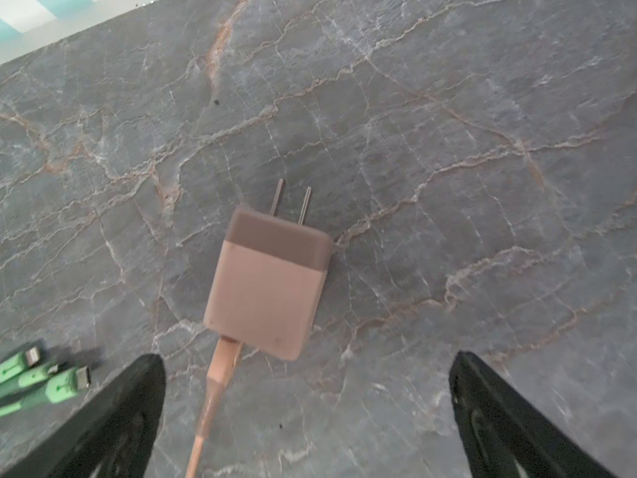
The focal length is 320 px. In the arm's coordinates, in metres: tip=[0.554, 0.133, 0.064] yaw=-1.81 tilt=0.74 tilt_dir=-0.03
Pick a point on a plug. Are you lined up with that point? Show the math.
Plug: at (268, 282)
Spot straight below the gripper: (324, 347)
Error right in the image: about -0.018 m
Error up in the image: about 0.026 m
Image right, in the arm's axes = (cos(yaw), sin(yaw)) = (cos(-1.81), sin(-1.81)) = (-0.237, -0.972)
Image up, in the arm's axes = (-sin(yaw), cos(yaw)) = (0.972, -0.237)
Move = error right * image right + error up * image up = -0.018 * (-0.237, -0.972) + 0.026 * (0.972, -0.237) = (0.030, 0.011) m
Goal = tip + move = (0.554, 0.133) + (0.030, 0.011) = (0.584, 0.144) m
Distance to move = sqrt(0.030^2 + 0.011^2) = 0.032 m
Lined up (within 0.02 m)? 0.032 >= 0.02, so no
